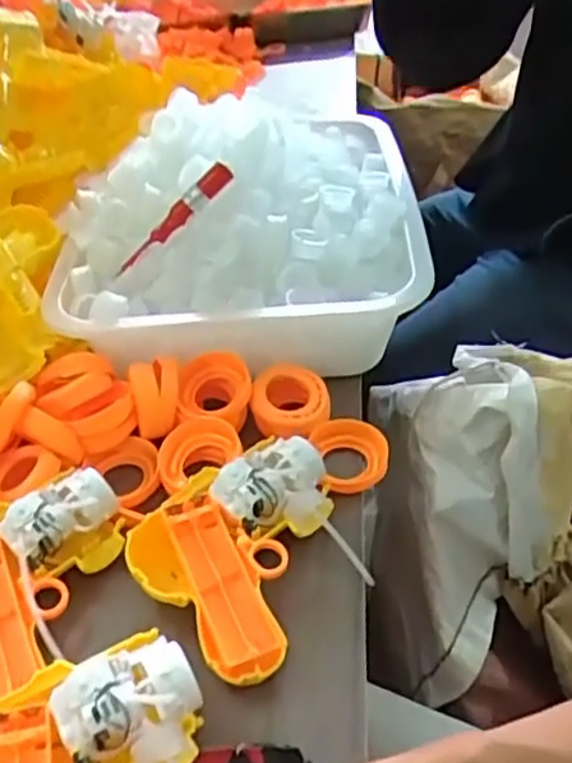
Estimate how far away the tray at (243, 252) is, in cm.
66.0
